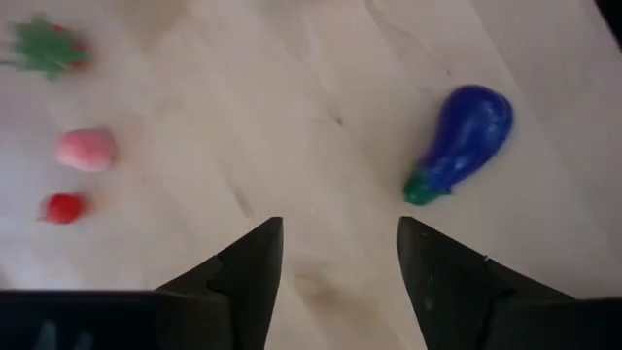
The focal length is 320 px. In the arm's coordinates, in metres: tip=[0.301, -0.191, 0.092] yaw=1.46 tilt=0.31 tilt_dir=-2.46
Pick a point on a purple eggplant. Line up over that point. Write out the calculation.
Purple eggplant: at (462, 141)
Going straight down, the gripper lands at: (364, 189)
Offset right in the image ≈ 0.051 m
Offset up in the image ≈ 0.031 m
Image right, in the arm's axes = (cos(yaw), sin(yaw)) = (cos(1.46), sin(1.46)) = (0.111, 0.994)
Image up, in the arm's axes = (-sin(yaw), cos(yaw)) = (-0.994, 0.111)
Move = offset right × image right + offset up × image up = 0.051 × (0.111, 0.994) + 0.031 × (-0.994, 0.111) = (-0.025, 0.054) m
Target = tip + move = (0.301, -0.191) + (-0.025, 0.054) = (0.276, -0.137) m
Distance to move = √((-0.025)² + 0.054²) = 0.060 m
Lined up to begin with (within 0.02 m)? 0.060 ≥ 0.02, so no
